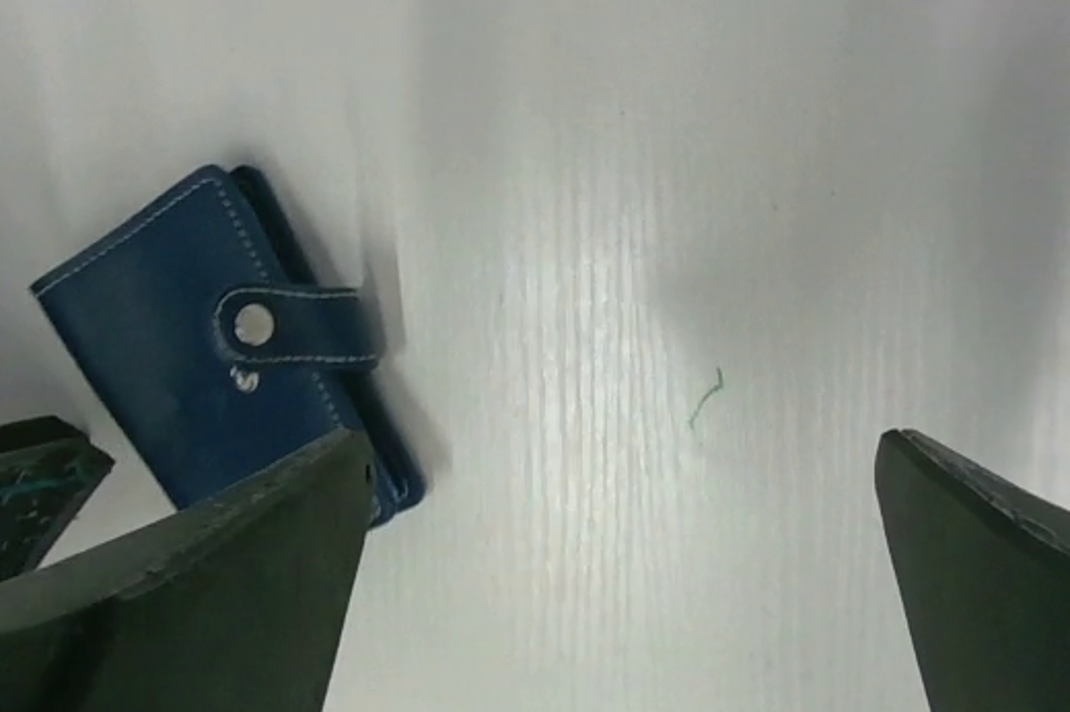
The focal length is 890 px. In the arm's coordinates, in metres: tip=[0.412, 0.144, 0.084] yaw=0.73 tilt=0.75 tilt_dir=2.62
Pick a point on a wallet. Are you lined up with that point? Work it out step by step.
Wallet: pixel (225, 352)
Spot straight below the gripper: (706, 361)
Error right in the picture ~ -0.128 m
Error up in the picture ~ -0.002 m
Picture right, in the arm's axes = (cos(yaw), sin(yaw)) = (cos(0.73), sin(0.73)) = (0.745, 0.667)
Picture up, in the arm's axes = (-sin(yaw), cos(yaw)) = (-0.667, 0.745)
Move = error right * picture right + error up * picture up = -0.128 * (0.745, 0.667) + (-0.002) * (-0.667, 0.745) = (-0.094, -0.087) m
Goal = tip + move = (0.412, 0.144) + (-0.094, -0.087) = (0.318, 0.057) m
Length of the move = sqrt((-0.094)**2 + (-0.087)**2) = 0.128 m
Lined up (within 0.02 m)? 0.128 >= 0.02, so no
